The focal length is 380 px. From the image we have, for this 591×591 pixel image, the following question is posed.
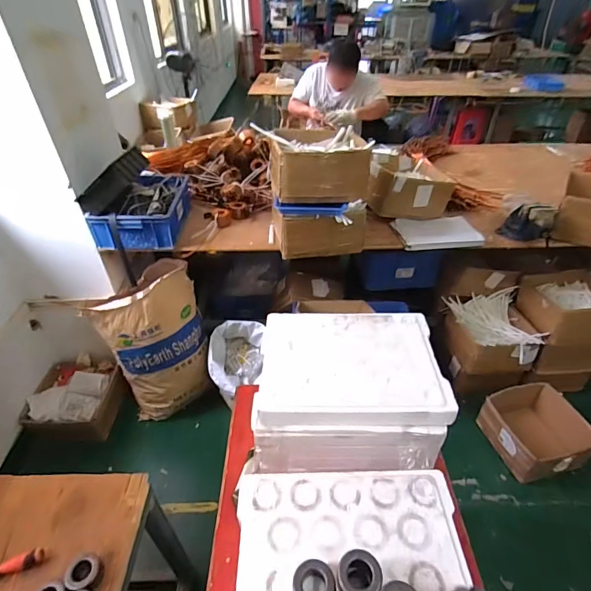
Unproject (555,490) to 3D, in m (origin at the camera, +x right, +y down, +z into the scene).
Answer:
(0.989, 0.738, 1.420)

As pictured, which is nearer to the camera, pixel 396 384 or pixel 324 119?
pixel 396 384

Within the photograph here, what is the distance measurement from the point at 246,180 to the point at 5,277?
1045mm

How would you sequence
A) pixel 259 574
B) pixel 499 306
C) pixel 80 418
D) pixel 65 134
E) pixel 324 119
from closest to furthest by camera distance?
pixel 259 574 → pixel 65 134 → pixel 80 418 → pixel 499 306 → pixel 324 119

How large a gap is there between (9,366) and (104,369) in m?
0.362

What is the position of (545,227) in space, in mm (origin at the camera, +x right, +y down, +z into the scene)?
(902, -246, 1362)

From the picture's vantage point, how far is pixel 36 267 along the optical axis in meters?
1.623

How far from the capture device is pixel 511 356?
62.67 inches

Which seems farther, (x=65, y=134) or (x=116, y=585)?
(x=65, y=134)

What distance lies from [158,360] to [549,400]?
164.7 cm

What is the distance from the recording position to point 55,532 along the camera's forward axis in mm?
798

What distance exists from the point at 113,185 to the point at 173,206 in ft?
0.719

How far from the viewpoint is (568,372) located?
166.6 centimetres

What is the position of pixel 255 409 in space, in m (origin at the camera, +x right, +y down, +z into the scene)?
(-0.077, 0.223, 0.736)

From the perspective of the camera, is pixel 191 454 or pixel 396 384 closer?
pixel 396 384

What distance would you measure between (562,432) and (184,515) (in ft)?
5.089

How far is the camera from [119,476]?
0.891 meters

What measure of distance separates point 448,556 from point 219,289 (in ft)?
6.865

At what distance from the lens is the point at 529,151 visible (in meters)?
2.102

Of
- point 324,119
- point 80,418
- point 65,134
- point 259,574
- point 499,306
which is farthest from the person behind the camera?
point 324,119

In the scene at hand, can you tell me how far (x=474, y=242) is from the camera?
149.3 cm

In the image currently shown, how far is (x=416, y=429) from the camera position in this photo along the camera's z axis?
723 mm

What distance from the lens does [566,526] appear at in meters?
1.390
